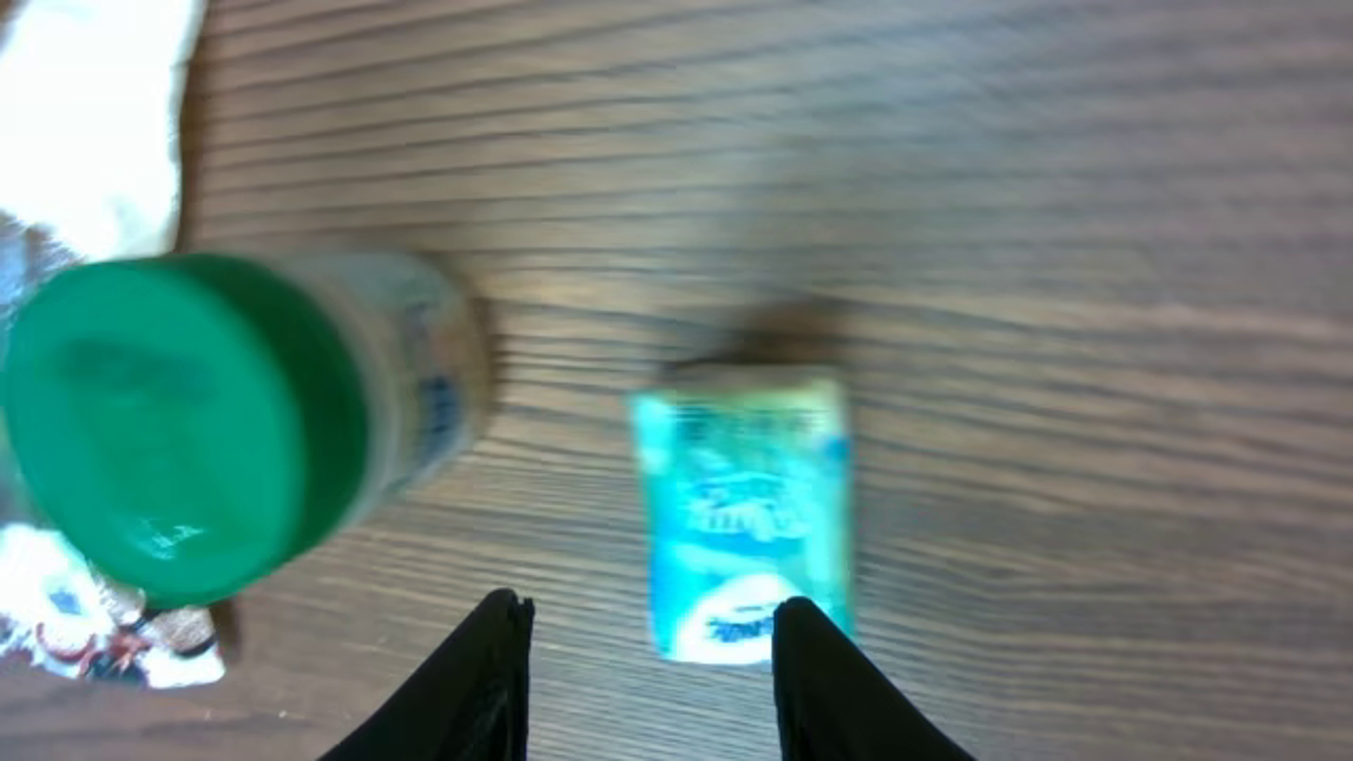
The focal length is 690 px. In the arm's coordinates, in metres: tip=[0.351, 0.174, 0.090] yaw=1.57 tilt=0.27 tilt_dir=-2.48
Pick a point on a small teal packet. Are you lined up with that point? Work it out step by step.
Small teal packet: at (740, 425)
Where the gripper would land: (718, 468)
Error right in the image: about 0.004 m
Error up in the image: about 0.010 m
Image right, in the arm's axes = (cos(yaw), sin(yaw)) = (cos(1.57), sin(1.57)) = (0.001, 1.000)
Image up, in the arm's axes = (-sin(yaw), cos(yaw)) = (-1.000, 0.001)
Move = error right * image right + error up * image up = 0.004 * (0.001, 1.000) + 0.010 * (-1.000, 0.001) = (-0.010, 0.004) m
Target = tip + move = (0.351, 0.174) + (-0.010, 0.004) = (0.341, 0.178) m
Length of the move = sqrt((-0.010)^2 + 0.004^2) = 0.011 m
Lined up (within 0.02 m)? 0.011 < 0.02, so yes
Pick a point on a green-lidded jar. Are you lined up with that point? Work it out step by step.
Green-lidded jar: at (242, 392)
Where the gripper would land: (718, 468)
Error right in the image: about -0.078 m
Error up in the image: about 0.026 m
Image right, in the arm's axes = (cos(yaw), sin(yaw)) = (cos(1.57), sin(1.57)) = (0.001, 1.000)
Image up, in the arm's axes = (-sin(yaw), cos(yaw)) = (-1.000, 0.001)
Move = error right * image right + error up * image up = -0.078 * (0.001, 1.000) + 0.026 * (-1.000, 0.001) = (-0.026, -0.078) m
Target = tip + move = (0.351, 0.174) + (-0.026, -0.078) = (0.325, 0.096) m
Length of the move = sqrt((-0.026)^2 + (-0.078)^2) = 0.082 m
Lined up (within 0.02 m)? 0.082 >= 0.02, so no
